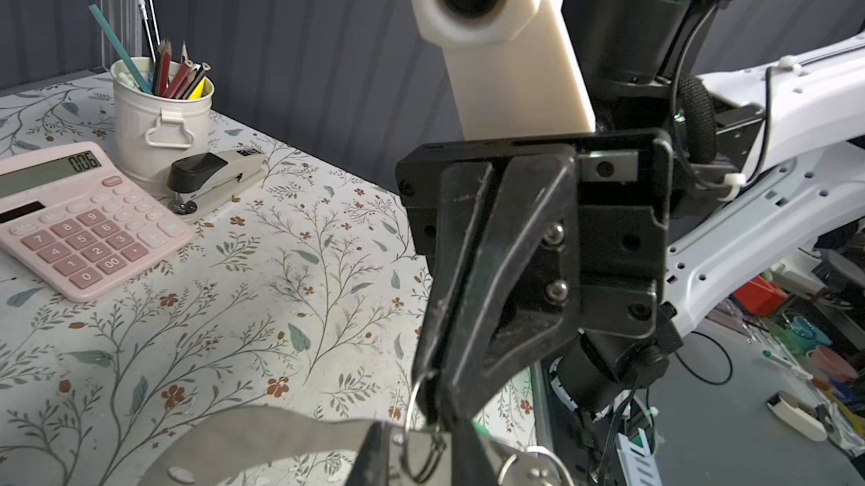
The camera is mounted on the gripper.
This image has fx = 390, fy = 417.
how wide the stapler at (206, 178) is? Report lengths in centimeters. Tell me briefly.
The stapler at (206, 178) is approximately 5.7 cm in width.
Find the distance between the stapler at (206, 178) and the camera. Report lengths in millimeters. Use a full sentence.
In camera coordinates, the stapler at (206, 178) has a depth of 424 mm.
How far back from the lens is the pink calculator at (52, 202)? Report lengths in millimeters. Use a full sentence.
The pink calculator at (52, 202) appears at a camera distance of 356 mm.
